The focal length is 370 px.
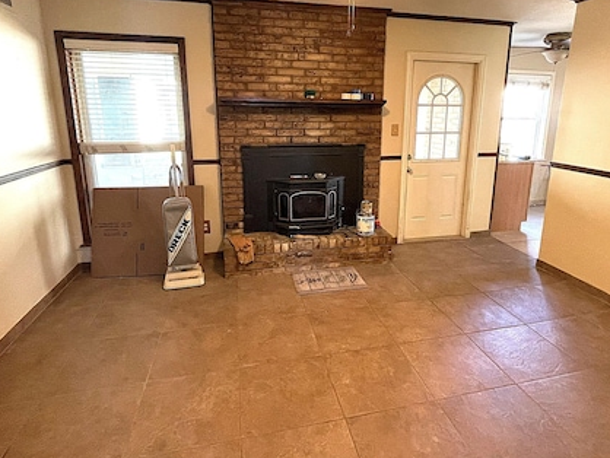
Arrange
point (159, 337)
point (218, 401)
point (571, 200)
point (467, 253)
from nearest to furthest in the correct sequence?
point (218, 401) → point (159, 337) → point (571, 200) → point (467, 253)

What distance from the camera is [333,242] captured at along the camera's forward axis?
354 centimetres

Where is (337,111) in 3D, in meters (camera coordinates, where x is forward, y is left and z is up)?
(3.54, -0.34, 1.17)

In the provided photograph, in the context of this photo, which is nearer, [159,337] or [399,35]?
[159,337]

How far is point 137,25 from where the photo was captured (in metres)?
3.07

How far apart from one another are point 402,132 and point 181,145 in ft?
7.23

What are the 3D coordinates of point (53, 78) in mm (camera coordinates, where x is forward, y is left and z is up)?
(3124, 2063, 1267)

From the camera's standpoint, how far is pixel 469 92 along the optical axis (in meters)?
3.86

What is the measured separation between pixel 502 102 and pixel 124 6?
12.6ft

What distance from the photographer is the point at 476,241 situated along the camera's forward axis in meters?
4.19

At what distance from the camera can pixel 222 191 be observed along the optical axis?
3.59 m

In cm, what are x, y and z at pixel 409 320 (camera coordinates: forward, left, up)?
(265, -76, -63)

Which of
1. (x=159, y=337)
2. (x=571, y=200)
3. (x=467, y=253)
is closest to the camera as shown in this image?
(x=159, y=337)

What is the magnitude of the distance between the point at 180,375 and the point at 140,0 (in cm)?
291

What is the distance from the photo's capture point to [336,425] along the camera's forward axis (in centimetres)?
183

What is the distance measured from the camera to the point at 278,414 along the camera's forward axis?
1.90m

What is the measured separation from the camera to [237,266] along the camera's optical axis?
340 cm

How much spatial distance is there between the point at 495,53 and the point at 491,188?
4.97ft

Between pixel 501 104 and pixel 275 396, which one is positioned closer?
pixel 275 396

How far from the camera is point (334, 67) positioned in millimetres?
3415

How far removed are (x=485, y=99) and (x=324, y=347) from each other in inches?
127

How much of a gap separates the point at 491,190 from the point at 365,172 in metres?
1.65

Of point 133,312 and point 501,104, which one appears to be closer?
point 133,312
